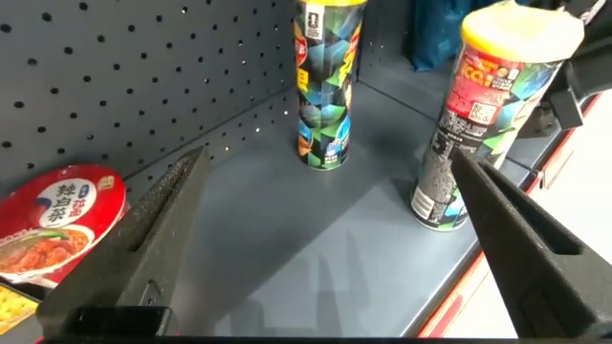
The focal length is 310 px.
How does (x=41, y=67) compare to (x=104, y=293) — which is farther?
(x=41, y=67)

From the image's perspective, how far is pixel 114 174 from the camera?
26.4 cm

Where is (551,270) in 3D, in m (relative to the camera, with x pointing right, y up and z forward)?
(0.058, -0.023, 0.075)

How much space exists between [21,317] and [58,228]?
126 millimetres

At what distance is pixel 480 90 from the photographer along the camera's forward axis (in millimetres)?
221

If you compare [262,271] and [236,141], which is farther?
[236,141]

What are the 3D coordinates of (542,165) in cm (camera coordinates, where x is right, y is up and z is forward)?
(30.5, 1.4, 40.8)

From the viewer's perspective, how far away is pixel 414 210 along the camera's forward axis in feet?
1.146

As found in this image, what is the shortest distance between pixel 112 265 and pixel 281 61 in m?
0.357

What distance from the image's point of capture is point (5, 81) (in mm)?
220

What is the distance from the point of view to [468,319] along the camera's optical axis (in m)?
0.308

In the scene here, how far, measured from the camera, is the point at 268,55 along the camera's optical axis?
37.1 centimetres

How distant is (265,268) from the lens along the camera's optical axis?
1.036 ft

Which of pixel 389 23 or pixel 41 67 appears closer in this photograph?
pixel 41 67

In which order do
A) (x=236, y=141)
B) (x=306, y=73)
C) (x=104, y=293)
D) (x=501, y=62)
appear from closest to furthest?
(x=104, y=293) < (x=501, y=62) < (x=306, y=73) < (x=236, y=141)

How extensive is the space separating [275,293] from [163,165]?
0.619 ft

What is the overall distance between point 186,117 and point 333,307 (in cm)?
24.7

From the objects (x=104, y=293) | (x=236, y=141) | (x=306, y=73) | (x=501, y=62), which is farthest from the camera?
(x=236, y=141)

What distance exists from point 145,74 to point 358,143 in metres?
0.268

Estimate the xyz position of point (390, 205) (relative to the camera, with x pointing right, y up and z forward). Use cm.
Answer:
(9.6, -3.4, 36.6)

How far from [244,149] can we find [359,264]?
0.704ft

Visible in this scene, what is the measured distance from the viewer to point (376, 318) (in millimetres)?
284

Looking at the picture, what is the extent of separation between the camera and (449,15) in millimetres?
457
